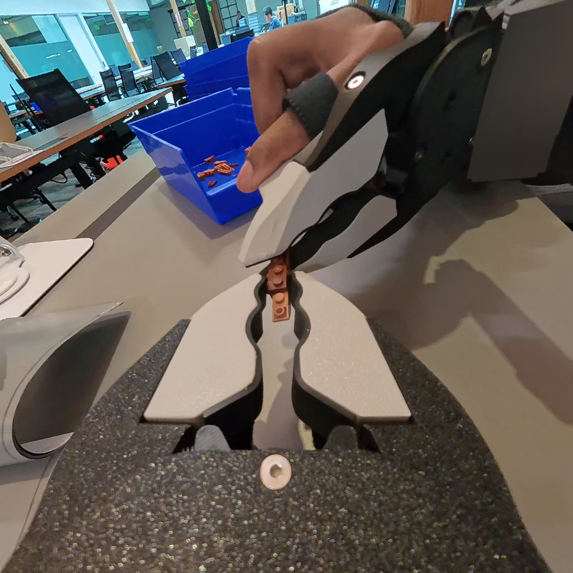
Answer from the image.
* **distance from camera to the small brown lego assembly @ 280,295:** 12.4 centimeters
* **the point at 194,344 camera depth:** 8.2 centimeters
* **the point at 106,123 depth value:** 192.2 centimeters
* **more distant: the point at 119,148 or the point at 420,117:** The point at 119,148
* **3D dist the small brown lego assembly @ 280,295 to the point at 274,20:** 679.2 centimeters
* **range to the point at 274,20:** 491.1 centimeters
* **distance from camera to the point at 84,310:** 24.8 centimeters
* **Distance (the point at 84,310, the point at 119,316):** 3.0 centimeters
